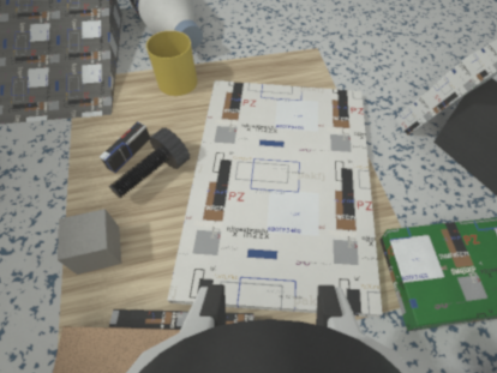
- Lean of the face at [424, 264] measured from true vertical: 90 degrees
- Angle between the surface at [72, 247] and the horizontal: 0 degrees
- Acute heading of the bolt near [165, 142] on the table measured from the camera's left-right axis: 48 degrees
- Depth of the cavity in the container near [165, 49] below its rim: 2 inches
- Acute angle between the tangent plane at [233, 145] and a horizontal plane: 0 degrees
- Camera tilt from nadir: 31 degrees
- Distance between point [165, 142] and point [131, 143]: 2 inches
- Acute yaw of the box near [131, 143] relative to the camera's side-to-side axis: 58 degrees
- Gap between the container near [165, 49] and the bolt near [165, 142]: 3 inches
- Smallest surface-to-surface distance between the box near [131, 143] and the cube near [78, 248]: 2 inches
